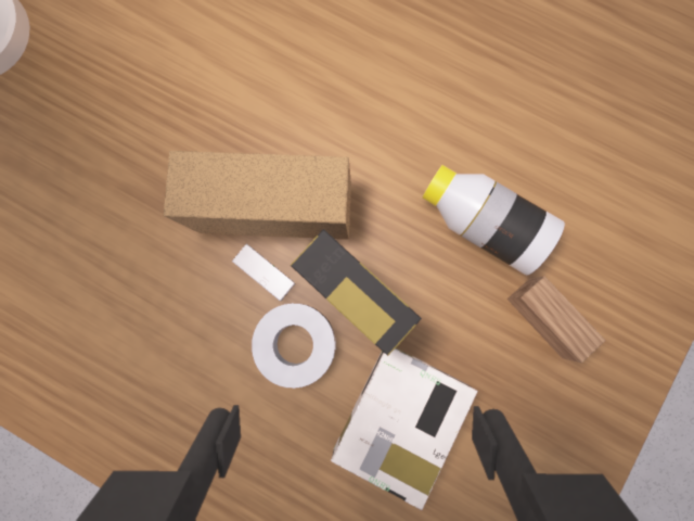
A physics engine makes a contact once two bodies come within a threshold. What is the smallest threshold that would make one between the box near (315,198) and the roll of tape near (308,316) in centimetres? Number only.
5.6
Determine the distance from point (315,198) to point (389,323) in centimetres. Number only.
10.5
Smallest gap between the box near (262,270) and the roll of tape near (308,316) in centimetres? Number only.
0.5
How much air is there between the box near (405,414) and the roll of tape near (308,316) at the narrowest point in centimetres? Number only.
3.2
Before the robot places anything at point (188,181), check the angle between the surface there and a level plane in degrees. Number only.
0
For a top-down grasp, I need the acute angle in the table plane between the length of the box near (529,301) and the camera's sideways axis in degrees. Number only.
48
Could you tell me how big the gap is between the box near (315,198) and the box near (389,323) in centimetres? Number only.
1.1
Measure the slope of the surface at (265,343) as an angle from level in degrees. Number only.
0
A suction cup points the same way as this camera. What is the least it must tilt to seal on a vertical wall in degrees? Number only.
83
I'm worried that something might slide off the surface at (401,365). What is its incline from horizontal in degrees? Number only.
0
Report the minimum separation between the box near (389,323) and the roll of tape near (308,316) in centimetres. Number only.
1.4
